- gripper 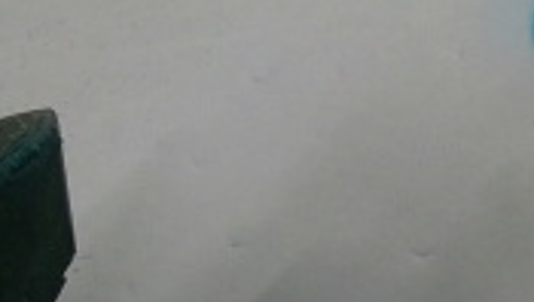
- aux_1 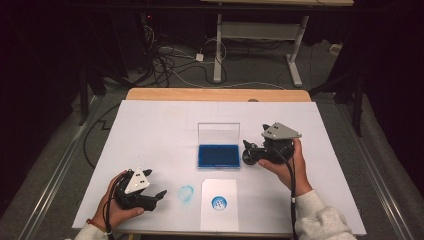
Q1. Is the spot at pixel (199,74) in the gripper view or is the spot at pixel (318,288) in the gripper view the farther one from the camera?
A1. The spot at pixel (199,74) in the gripper view is more distant.

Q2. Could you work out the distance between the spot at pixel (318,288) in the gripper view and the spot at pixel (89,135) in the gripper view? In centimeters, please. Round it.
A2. Straight line: 6 cm.

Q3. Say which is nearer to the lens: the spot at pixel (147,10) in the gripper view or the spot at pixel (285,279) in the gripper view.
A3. The spot at pixel (285,279) in the gripper view is nearer.

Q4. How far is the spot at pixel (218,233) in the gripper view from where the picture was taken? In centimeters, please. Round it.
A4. About 13 cm from the camera.

